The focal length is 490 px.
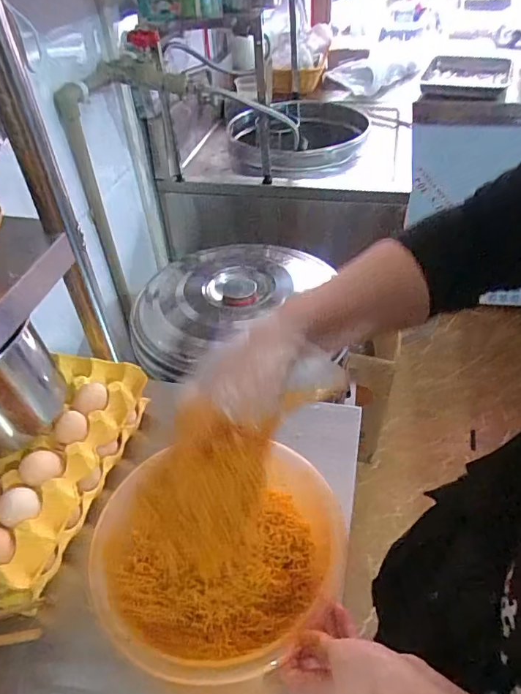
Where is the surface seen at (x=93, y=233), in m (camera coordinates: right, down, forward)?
(-0.359, -0.241, 1.055)

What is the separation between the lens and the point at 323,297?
36.7cm

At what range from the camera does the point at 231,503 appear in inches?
13.52

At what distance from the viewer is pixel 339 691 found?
13.22 inches

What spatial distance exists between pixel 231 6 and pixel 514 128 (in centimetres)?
94.1

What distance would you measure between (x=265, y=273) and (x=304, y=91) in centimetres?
88.8

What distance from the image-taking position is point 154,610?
45.2 centimetres

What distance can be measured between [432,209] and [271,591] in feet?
4.75

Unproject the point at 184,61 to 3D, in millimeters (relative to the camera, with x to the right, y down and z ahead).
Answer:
(-185, -688, 1203)

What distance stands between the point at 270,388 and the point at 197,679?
0.25 meters

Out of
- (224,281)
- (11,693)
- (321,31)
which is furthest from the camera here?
(321,31)

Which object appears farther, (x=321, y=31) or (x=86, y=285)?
(x=321, y=31)

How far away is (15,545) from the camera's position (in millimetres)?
463

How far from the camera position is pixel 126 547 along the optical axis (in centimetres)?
49.4

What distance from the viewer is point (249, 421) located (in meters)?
0.34

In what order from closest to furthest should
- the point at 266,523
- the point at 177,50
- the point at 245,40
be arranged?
the point at 266,523, the point at 177,50, the point at 245,40

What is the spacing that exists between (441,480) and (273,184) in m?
0.94

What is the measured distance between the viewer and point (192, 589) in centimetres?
45.2

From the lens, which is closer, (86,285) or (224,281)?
(86,285)

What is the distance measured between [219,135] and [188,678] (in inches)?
50.94

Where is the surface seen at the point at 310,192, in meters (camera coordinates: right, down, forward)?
(0.122, -0.372, 1.197)

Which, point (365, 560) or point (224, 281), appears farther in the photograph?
point (365, 560)

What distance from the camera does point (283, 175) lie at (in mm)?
1194
